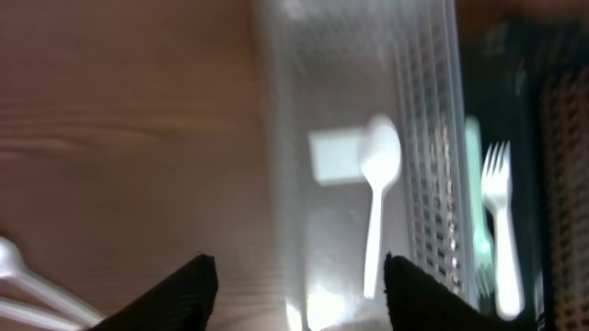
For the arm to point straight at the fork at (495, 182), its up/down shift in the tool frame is 0.065 m down.
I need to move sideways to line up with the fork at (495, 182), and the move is 0.188 m to the right.
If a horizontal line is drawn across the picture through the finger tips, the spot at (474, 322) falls below it.
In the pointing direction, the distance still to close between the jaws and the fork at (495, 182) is 0.175 m.
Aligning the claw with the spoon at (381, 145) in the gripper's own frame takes 0.081 m to the right and 0.036 m down.
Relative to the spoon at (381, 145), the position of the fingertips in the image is lower.
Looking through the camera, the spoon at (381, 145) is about 0.286 m away.
